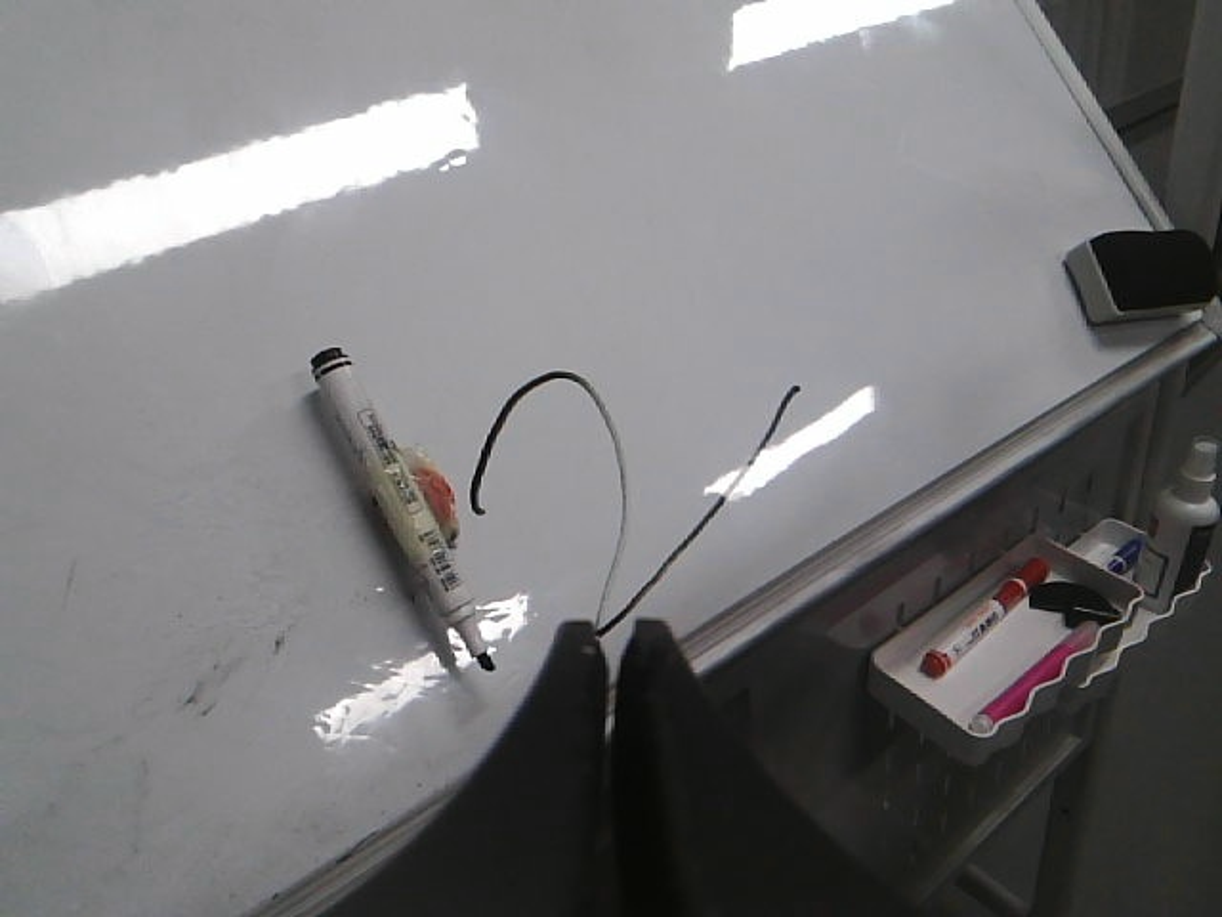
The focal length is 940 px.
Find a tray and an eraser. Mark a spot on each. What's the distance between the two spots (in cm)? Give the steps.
Tray: at (1011, 648), depth ≈ 62.1 cm
Eraser: at (1138, 276), depth ≈ 61.2 cm
Gap across the image ≈ 25.4 cm
Depth gap = 62.1 - 61.2 = 0.9 cm
Distance = sqrt(gap across the image^2 + depth gap^2) = sqrt(25.4^2 + 0.9^2) = 25.4 cm
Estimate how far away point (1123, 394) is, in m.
0.60
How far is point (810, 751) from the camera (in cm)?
57.9
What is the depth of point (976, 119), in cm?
61.8
